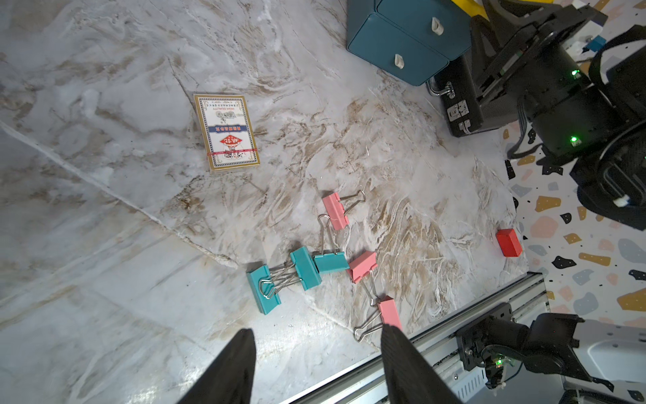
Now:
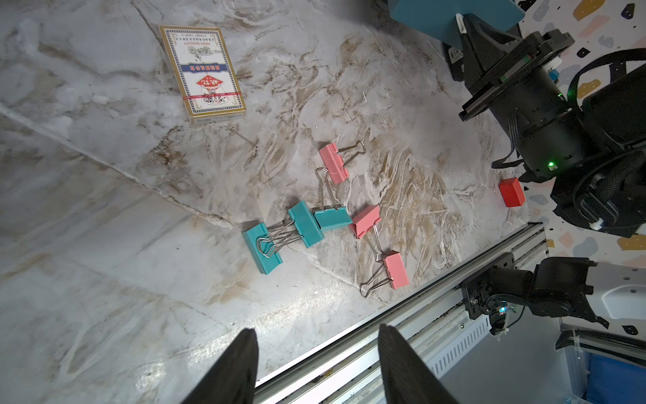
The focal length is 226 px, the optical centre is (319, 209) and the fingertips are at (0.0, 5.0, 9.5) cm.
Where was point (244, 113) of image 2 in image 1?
[258, 165]
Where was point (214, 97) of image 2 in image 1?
[233, 153]
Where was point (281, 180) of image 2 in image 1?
[285, 225]
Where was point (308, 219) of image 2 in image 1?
[307, 263]
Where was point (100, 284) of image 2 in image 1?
[116, 316]
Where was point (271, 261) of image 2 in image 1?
[270, 302]
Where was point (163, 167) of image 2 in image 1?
[183, 211]
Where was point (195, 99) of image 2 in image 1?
[217, 154]
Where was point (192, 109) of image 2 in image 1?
[214, 163]
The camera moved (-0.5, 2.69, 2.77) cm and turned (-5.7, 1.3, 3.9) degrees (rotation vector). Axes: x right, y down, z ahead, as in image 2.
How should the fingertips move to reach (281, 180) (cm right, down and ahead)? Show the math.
In image 1: (285, 225)
Lens distortion: small, but non-square pixels can throw off triangulation
Depth: about 28.5 cm
Right of the camera: about -4.8 cm
Down from the camera: about -3.5 cm
From the fingertips = (right, down, depth) - fingertips = (-4.8, -3.5, 28.5) - (0.0, 5.0, 9.5) = (-4.8, -8.5, 19.0) cm
Between the fingers? no
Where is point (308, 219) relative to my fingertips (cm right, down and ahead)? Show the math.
In image 1: (307, 263)
Lens distortion: small, but non-square pixels can throw off triangulation
Depth: about 27.4 cm
Right of the camera = (x - centre x) * depth / focal length = (308 - 319) * 27.4 / 226 = -1.3 cm
Down from the camera = (y - centre y) * depth / focal length = (219 - 209) * 27.4 / 226 = 1.2 cm
From the fingertips = (right, down, depth) - fingertips = (-1.3, 1.2, 27.4) - (0.0, 5.0, 9.5) = (-1.3, -3.8, 17.9) cm
Between the fingers? no
